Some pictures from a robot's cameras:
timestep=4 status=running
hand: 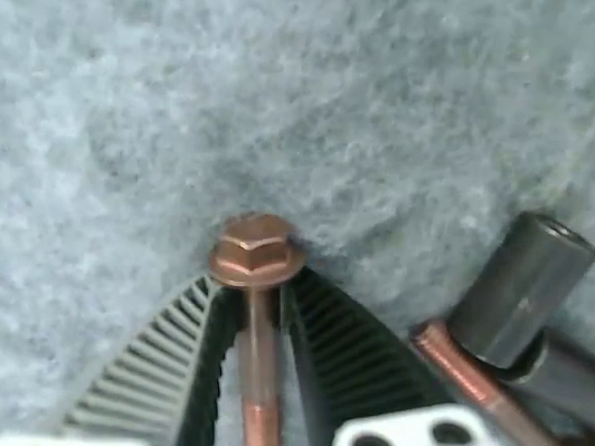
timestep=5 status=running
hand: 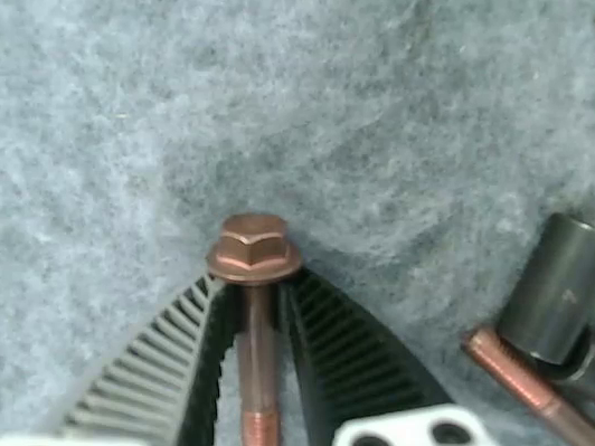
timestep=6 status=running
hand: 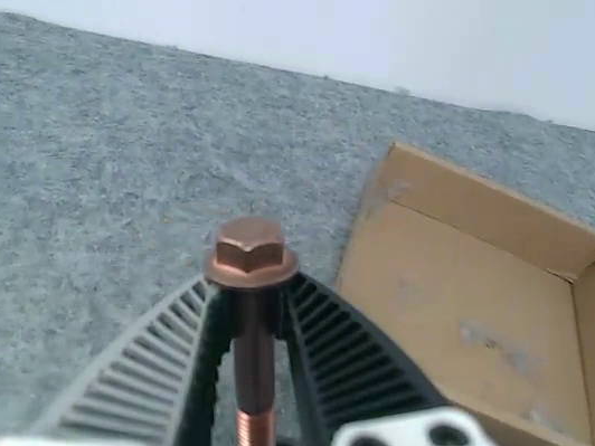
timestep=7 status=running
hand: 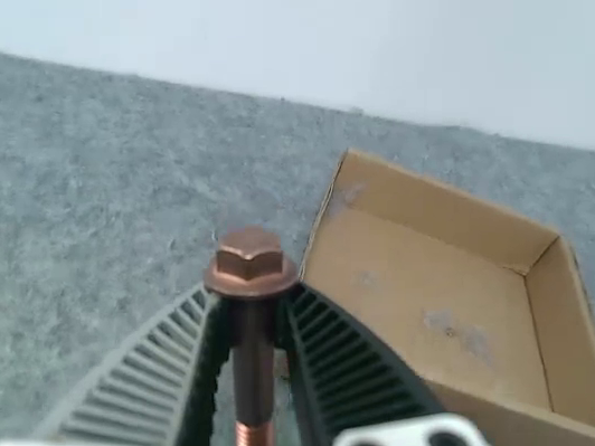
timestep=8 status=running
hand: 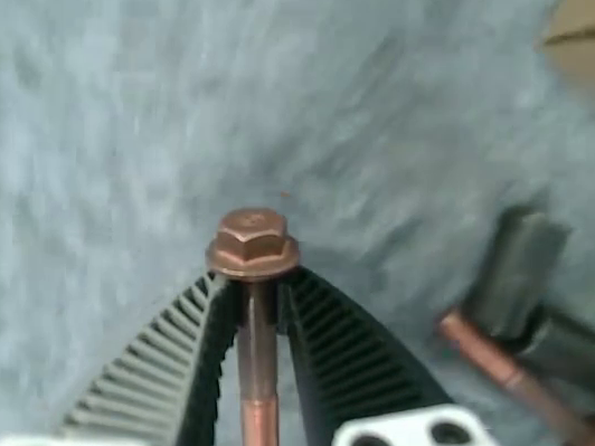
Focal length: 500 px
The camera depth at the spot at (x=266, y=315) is 4.5 inches.
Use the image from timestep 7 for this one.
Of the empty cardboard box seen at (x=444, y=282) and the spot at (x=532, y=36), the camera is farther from the spot at (x=532, y=36).
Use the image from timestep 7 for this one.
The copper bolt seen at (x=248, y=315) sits 4.4 inches from the camera.
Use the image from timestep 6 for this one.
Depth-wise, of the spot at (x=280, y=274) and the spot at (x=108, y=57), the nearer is the spot at (x=280, y=274).
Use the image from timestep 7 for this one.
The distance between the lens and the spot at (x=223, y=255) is 4.4 inches.
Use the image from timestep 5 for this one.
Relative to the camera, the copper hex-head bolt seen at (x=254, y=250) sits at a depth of 4.3 inches.
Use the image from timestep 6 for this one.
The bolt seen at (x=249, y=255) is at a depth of 4.3 inches.
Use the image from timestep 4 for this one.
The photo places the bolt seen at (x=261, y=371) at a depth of 4.7 inches.
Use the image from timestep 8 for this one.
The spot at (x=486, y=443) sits 2.9 inches from the camera.
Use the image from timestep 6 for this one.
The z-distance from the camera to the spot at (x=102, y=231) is 9.1 inches.
